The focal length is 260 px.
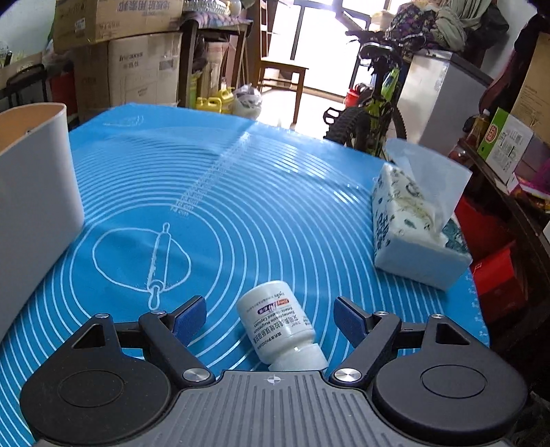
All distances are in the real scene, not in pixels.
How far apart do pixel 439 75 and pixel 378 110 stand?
0.599 meters

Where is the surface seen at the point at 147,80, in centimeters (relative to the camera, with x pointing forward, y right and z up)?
(74.9, -48.1, 61.4)

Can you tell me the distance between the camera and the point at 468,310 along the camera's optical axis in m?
0.205

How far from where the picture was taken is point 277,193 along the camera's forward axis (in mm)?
282

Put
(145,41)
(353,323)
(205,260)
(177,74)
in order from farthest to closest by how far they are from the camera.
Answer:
(177,74), (145,41), (205,260), (353,323)

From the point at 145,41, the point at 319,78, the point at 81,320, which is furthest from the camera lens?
the point at 319,78

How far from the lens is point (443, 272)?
200 mm

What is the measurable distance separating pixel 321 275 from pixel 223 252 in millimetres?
83

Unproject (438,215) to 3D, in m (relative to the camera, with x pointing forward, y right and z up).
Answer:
(0.185, 0.139, 0.023)

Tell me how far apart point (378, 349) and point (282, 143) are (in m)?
0.362

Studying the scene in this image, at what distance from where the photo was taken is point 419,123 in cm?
108.7

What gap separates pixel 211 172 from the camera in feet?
0.956

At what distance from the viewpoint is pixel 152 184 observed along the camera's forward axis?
0.855 feet

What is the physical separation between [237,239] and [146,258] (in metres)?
0.080

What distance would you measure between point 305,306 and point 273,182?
161mm

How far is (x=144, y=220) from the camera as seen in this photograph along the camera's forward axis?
8.70 inches

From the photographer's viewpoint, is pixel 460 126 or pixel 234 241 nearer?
pixel 234 241

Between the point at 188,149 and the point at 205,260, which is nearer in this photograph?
the point at 205,260

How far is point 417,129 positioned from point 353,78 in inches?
70.18

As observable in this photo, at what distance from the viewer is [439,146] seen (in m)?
1.012

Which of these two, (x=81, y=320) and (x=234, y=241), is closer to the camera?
(x=81, y=320)

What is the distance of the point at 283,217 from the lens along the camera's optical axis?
0.255 meters

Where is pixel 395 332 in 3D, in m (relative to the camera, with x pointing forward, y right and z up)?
(0.081, 0.043, -0.032)
